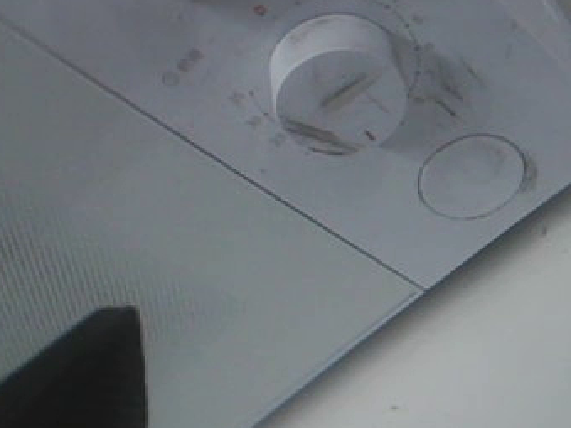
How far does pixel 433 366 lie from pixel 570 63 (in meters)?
0.123

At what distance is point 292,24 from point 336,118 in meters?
0.028

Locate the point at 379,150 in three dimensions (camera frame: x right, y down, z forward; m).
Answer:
(0.029, -0.019, 0.256)

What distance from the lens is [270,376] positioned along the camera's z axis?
1.079 ft

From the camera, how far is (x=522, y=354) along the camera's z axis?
280 millimetres

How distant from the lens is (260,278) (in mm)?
292

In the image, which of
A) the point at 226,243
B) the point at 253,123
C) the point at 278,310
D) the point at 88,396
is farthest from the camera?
the point at 278,310

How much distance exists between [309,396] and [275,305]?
7.2cm

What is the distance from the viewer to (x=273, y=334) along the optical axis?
31.3 cm

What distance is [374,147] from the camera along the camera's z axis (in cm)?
25.5

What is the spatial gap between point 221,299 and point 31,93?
9.9 cm

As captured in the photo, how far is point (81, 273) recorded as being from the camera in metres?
0.286

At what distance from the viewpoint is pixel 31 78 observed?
23.3cm

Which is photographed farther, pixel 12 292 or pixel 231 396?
pixel 231 396

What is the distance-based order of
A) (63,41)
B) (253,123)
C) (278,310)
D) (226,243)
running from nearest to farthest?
(63,41) → (253,123) → (226,243) → (278,310)

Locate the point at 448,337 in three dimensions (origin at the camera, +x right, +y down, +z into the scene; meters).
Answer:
(0.060, 0.046, 0.309)

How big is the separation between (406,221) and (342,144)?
55mm

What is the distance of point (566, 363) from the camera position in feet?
0.866

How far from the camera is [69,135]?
24.7 cm

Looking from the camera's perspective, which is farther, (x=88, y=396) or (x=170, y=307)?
(x=170, y=307)

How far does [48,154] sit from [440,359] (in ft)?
0.505

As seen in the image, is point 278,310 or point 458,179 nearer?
point 458,179

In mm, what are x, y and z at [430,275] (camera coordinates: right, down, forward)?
(51, 22, 297)
